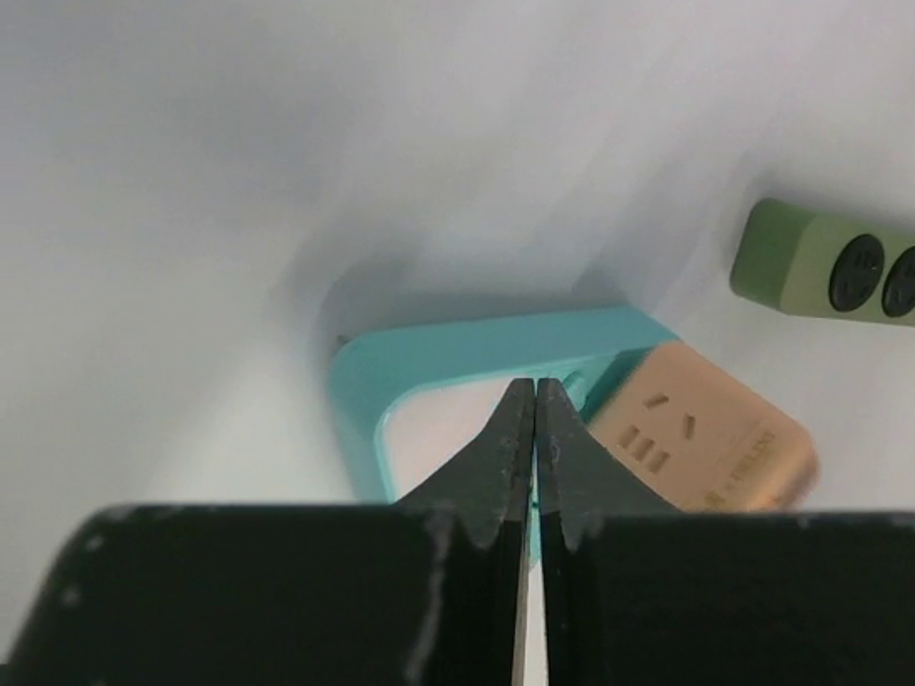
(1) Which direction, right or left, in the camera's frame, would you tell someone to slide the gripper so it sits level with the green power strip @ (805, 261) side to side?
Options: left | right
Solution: right
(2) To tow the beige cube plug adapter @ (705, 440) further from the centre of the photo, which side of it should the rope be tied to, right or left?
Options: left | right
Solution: right
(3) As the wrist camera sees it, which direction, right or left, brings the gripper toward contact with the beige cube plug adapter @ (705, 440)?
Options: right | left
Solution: right
